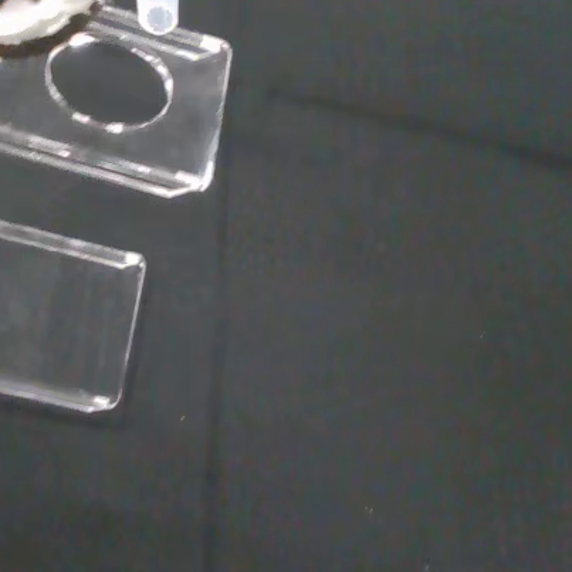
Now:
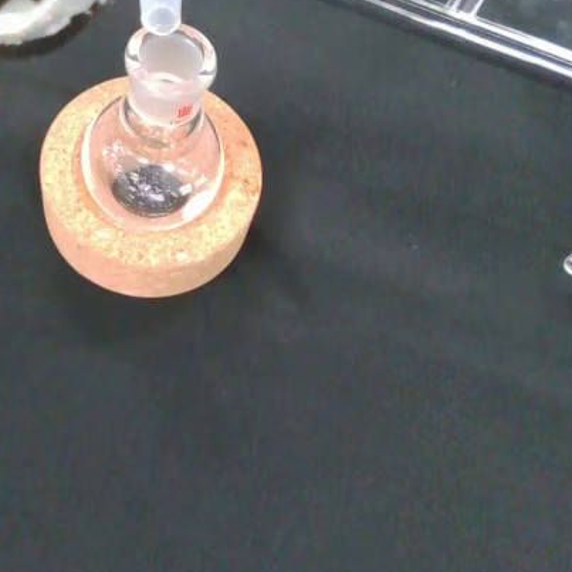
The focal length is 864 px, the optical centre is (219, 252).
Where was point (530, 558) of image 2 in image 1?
out of view
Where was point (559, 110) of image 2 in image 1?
[4, 434]
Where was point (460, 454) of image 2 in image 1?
out of view
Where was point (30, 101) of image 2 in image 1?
out of view
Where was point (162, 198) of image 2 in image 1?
out of view
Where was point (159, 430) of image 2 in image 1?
out of view
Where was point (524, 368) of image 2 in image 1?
out of view
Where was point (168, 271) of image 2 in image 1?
out of view
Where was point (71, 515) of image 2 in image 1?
out of view
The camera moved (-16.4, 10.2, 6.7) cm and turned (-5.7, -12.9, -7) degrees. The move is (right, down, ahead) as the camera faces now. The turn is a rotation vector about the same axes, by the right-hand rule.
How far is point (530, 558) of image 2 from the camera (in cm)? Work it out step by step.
In image 1: out of view, so can't triangulate
Depth ≈ 30.0 cm
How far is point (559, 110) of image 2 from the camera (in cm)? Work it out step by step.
In image 1: (4, 434)
Lens distortion: small
With the camera's turn undone = (4, 434) rotated by (5.7, 12.9, 7) degrees = (190, 327)
Parallax in x = 190 - 559 = -369 px
Pixels from centre = 190 - 219 = -29 px
Depth = (focal length · move right - pixels from centre · move ahead) / parallax = (864 · (-16.4) - (-29) · 6.7) / (-369) = (-14169.6 - (-194.3)) / (-369) = -13975.3 / (-369) = 37.9 cm
